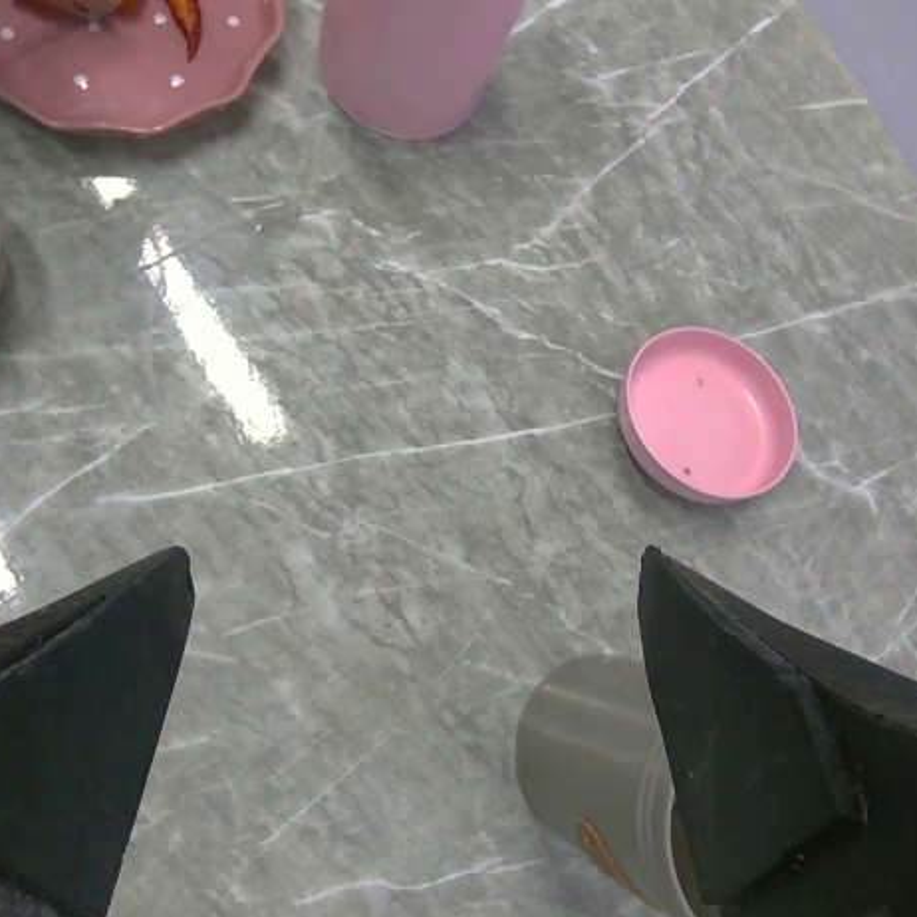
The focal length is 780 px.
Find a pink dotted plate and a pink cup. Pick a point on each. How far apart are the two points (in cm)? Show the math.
Pink dotted plate: pixel (116, 74), depth: about 42.5 cm
Pink cup: pixel (407, 64), depth: about 41.0 cm
Gap in the image plane: about 16.1 cm
Depth gap = 42.5 - 41.0 = 1.5 cm
Distance = sqrt(gap in the image plane^2 + depth gap^2) = sqrt(16.1^2 + 1.5^2) = 16.2 cm
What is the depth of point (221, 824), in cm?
38.7
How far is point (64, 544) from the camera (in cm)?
39.0
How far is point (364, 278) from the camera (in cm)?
45.2
